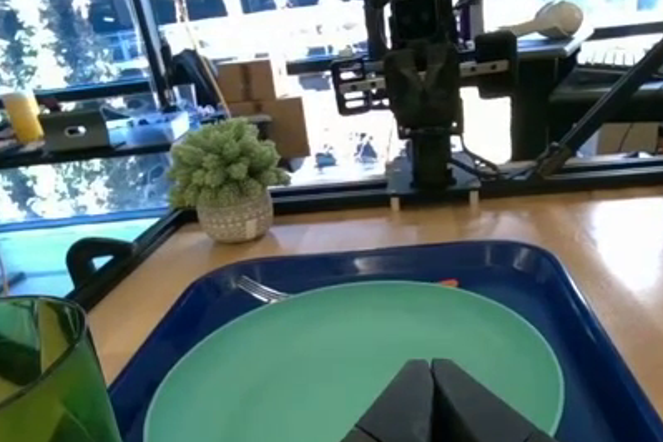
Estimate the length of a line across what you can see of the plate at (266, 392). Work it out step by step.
Real size ≈ 27.1 cm
Opposite edges: (144, 420), (543, 339)
Size in pixels = sqrt((543 - 144)^2 + (420 - 339)^2) = 407 px
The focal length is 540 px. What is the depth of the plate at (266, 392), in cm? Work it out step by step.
Depth = focal length * real size / size in pixels = 540 * 27.1 / 407 = 36.0 cm
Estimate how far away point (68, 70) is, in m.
3.004
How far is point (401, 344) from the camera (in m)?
0.401
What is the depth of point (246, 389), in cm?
37.4
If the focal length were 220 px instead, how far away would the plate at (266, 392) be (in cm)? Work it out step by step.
Depth = focal length * real size / size in pixels = 220 * 27.1 / 407 = 14.6 cm
